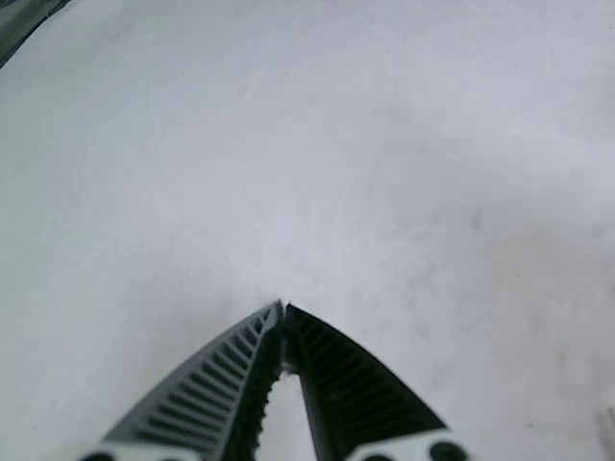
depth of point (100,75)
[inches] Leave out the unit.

11.8

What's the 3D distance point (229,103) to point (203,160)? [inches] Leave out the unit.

1.7

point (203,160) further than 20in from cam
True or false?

False

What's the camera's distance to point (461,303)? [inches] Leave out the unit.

7.3

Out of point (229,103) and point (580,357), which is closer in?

point (580,357)

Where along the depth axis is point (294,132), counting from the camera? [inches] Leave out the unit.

9.7

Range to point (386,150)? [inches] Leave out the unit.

9.0

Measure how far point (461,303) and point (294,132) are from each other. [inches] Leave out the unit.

5.0

